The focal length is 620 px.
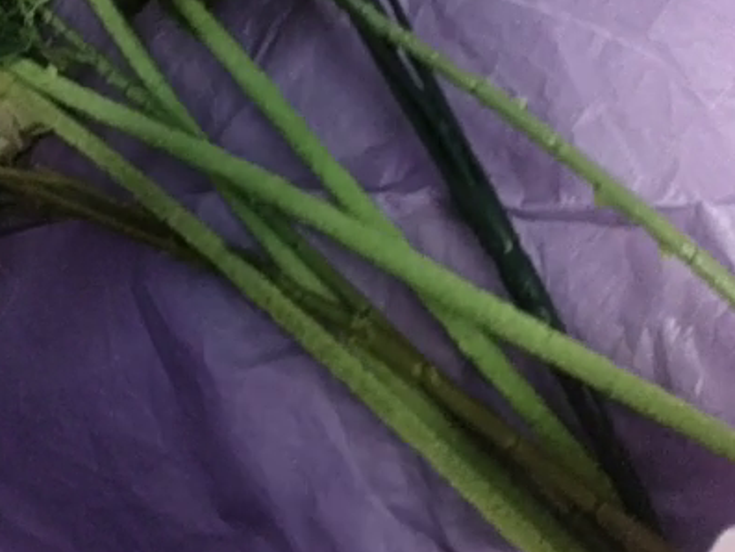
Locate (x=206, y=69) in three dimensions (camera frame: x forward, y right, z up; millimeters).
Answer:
(194, -53, 69)

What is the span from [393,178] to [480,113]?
2.9cm

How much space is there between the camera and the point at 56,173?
186 mm

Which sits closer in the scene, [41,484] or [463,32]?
[463,32]

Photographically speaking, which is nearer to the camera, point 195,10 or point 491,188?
point 491,188

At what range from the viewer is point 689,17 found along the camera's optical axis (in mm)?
142

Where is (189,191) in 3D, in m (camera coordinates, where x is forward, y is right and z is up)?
(0.184, -0.054, 0.026)

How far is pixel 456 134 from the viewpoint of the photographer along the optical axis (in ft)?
0.477

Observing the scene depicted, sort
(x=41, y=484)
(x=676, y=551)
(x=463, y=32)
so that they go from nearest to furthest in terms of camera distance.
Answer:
1. (x=676, y=551)
2. (x=463, y=32)
3. (x=41, y=484)

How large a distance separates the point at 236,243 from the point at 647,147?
4.50 inches

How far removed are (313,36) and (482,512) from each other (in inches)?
5.70

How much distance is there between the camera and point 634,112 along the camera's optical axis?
0.476 ft

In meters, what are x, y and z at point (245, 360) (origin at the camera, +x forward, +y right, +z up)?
(0.173, -0.035, -0.024)

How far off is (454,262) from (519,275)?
0.020 meters

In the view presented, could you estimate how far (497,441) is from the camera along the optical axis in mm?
145

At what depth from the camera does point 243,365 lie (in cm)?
17.3

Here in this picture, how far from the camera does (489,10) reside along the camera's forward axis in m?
0.161

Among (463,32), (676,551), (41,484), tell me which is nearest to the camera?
(676,551)

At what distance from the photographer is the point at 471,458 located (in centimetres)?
14.7

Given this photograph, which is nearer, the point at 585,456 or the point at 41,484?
the point at 585,456

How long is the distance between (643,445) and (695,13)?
0.115 m

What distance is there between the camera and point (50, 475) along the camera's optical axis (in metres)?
0.192
